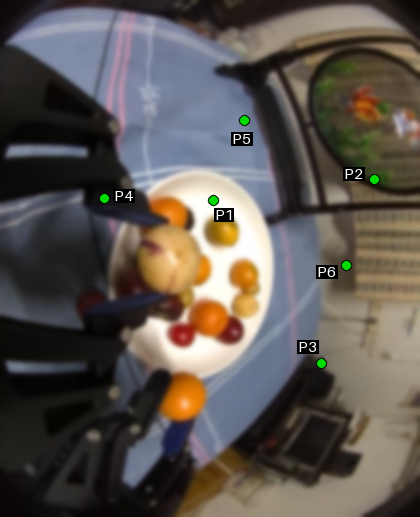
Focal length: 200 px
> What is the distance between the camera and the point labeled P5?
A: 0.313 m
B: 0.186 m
A
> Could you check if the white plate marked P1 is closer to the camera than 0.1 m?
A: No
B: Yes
A
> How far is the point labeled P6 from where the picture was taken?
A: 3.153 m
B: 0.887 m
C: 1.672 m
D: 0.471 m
B
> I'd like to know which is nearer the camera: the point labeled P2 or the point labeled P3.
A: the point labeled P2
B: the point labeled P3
A
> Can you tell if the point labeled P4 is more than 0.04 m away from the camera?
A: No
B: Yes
B
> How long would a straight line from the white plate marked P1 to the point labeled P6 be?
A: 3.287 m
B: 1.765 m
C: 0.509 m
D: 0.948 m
D
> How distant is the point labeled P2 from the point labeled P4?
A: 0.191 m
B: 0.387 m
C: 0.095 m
B
